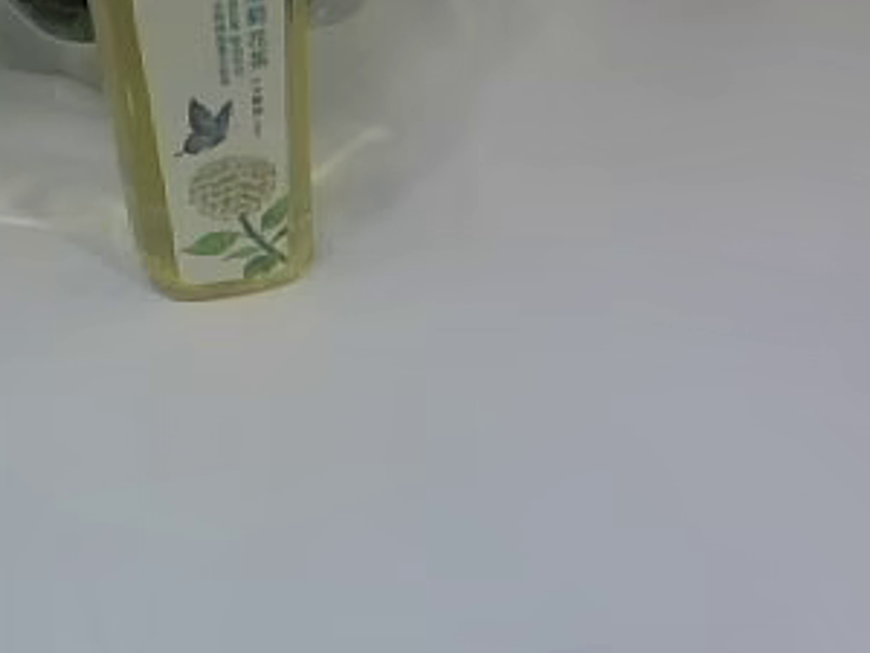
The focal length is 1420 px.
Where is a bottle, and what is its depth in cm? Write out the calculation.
Position in the image: (198, 97)
Opposite edges: (106, 76), (307, 50)
Apparent size = √((307 - 106)² + (76 - 50)²) = 203 px
True size ≈ 6.0 cm
Distance from the camera = focal length × true size / apparent size = 1420 × 6.0 / 203 = 42.0 cm
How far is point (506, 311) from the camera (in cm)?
49.5
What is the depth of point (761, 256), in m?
0.516
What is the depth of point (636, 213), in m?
0.529
